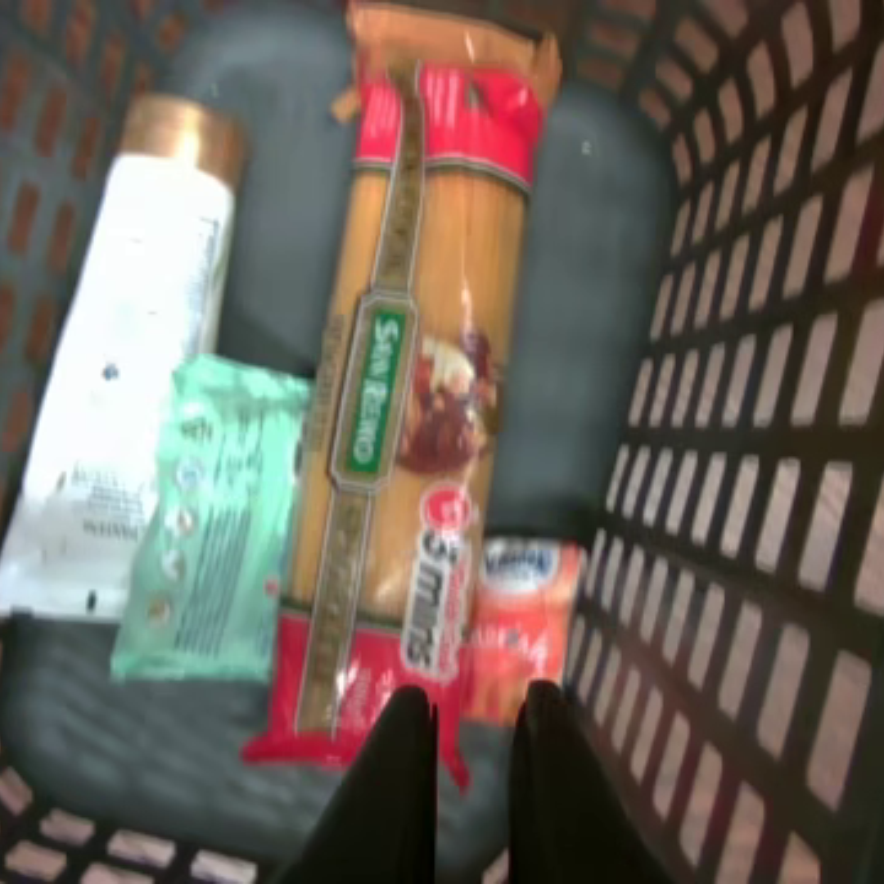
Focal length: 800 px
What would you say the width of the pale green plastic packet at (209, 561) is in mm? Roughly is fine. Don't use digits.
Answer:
Fifty-two millimetres.
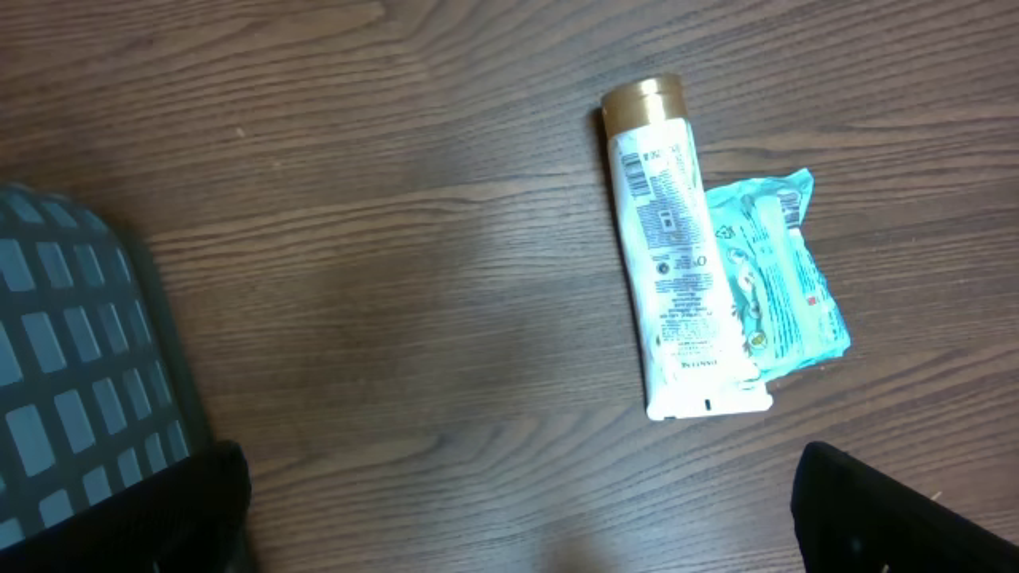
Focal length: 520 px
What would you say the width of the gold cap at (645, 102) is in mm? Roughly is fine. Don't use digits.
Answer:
Twenty-four millimetres.
